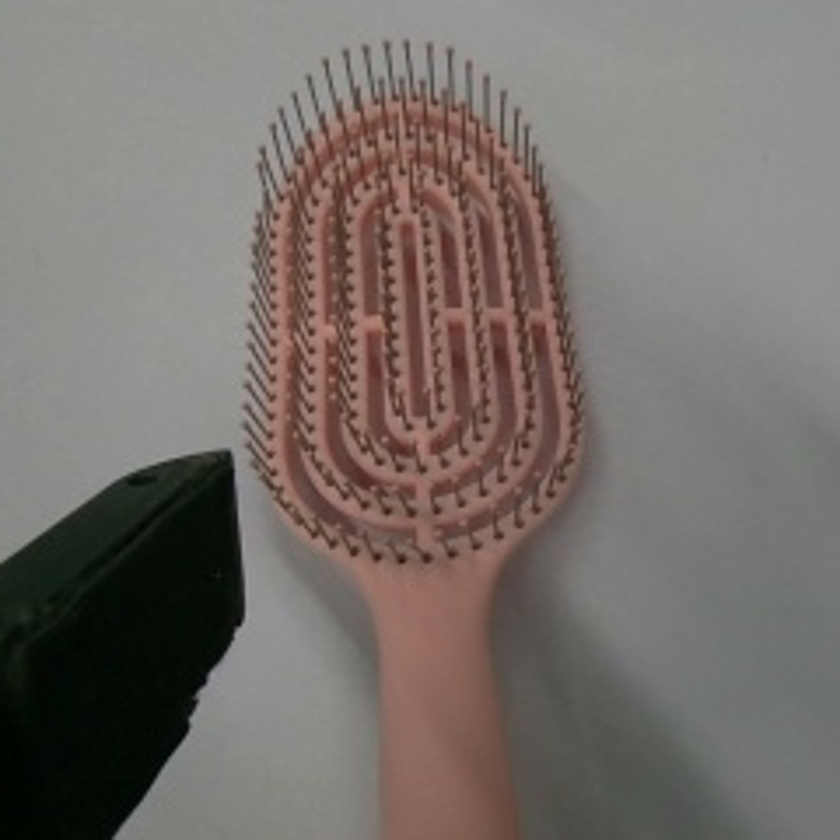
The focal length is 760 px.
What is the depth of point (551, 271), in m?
0.187
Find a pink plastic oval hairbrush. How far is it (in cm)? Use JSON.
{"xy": [414, 390], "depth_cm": 16.8}
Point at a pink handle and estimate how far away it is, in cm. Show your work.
Location: (446, 750)
Edge pixels: (384, 706), (499, 697)
Apparent size = √((499 - 384)² + (706 - 697)²) = 115 px
Actual size ≈ 2.0 cm
Depth = focal length × actual size / apparent size = 760 × 2.0 / 115 = 13.2 cm
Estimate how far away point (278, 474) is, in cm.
16.2
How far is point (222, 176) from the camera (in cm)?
20.2
